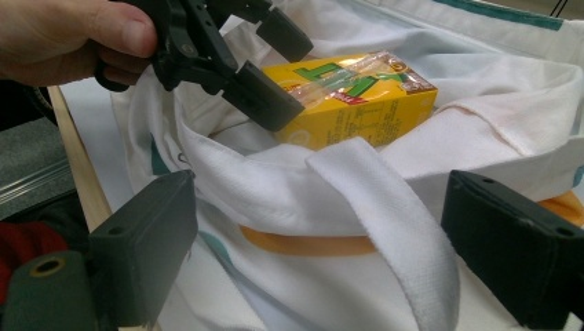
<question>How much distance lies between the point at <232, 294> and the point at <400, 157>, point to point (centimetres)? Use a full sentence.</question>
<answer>As the crow flies, the point at <232, 294> to the point at <400, 157> is 11cm.</answer>
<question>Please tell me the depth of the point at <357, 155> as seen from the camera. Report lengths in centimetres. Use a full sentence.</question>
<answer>The depth of the point at <357, 155> is 9cm.</answer>
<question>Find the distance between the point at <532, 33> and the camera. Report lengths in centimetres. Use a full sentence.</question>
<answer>The point at <532, 33> appears at a camera distance of 23cm.</answer>
